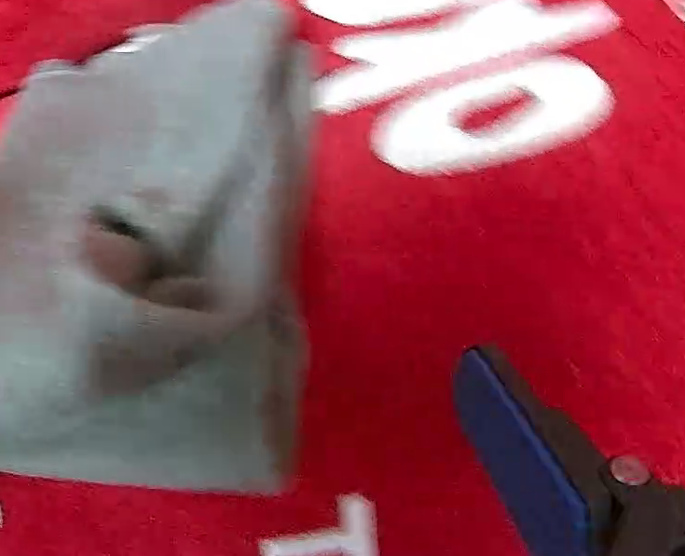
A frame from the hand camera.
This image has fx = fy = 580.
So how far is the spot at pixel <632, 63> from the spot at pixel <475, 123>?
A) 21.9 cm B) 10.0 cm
B
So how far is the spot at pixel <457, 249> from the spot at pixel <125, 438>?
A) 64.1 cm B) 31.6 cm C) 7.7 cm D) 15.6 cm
D
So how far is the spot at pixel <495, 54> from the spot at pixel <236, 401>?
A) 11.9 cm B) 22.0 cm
B
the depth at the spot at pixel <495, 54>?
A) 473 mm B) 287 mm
B
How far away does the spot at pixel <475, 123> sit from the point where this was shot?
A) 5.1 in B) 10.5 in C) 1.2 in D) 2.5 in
B
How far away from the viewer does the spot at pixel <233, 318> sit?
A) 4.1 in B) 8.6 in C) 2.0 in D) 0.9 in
B
